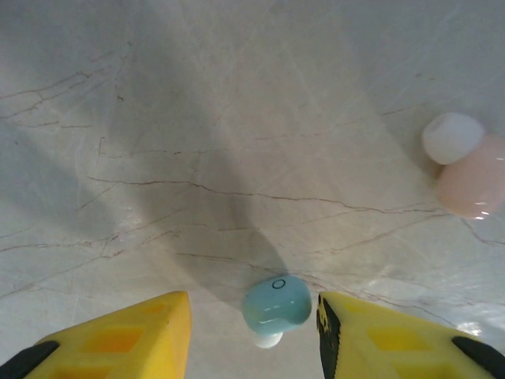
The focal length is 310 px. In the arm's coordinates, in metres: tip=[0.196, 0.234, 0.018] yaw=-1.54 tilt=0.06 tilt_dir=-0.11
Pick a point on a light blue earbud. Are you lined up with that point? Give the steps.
Light blue earbud: pixel (276, 302)
Going straight down, the gripper lands at: (253, 307)
Offset right in the picture ~ 0.007 m
Offset up in the picture ~ 0.002 m
Picture right, in the arm's axes = (cos(yaw), sin(yaw)) = (cos(-1.54), sin(-1.54)) = (0.031, -1.000)
Picture up, in the arm's axes = (-sin(yaw), cos(yaw)) = (1.000, 0.031)
Move = offset right * picture right + offset up * picture up = 0.007 * (0.031, -1.000) + 0.002 * (1.000, 0.031) = (0.002, -0.007) m
Target = tip + move = (0.196, 0.234) + (0.002, -0.007) = (0.198, 0.227) m
Distance to move = sqrt(0.002**2 + (-0.007)**2) = 0.007 m
Lined up (within 0.02 m)? 0.007 < 0.02, so yes
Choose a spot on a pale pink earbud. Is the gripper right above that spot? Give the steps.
Pale pink earbud: pixel (473, 188)
Going straight down, the gripper lands at: (253, 307)
Offset right in the picture ~ 0.055 m
Offset up in the picture ~ 0.037 m
Picture right, in the arm's axes = (cos(yaw), sin(yaw)) = (cos(-1.54), sin(-1.54)) = (0.031, -1.000)
Picture up, in the arm's axes = (-sin(yaw), cos(yaw)) = (1.000, 0.031)
Move = offset right * picture right + offset up * picture up = 0.055 * (0.031, -1.000) + 0.037 * (1.000, 0.031) = (0.039, -0.054) m
Target = tip + move = (0.196, 0.234) + (0.039, -0.054) = (0.235, 0.180) m
Distance to move = sqrt(0.039**2 + (-0.054)**2) = 0.067 m
Lined up (within 0.02 m)? 0.067 >= 0.02, so no
